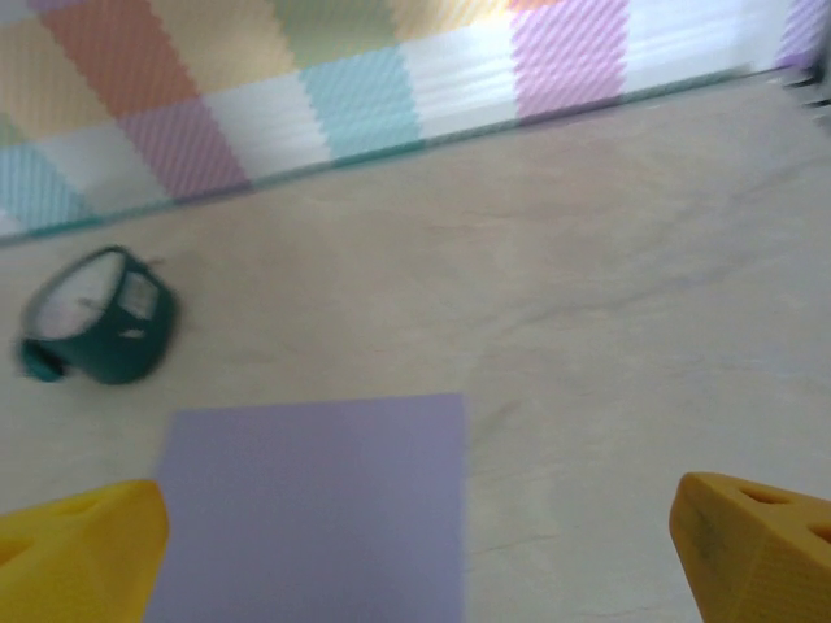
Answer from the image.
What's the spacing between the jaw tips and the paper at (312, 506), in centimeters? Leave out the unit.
19.2
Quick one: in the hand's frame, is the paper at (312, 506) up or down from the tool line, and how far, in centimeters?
down 13.5
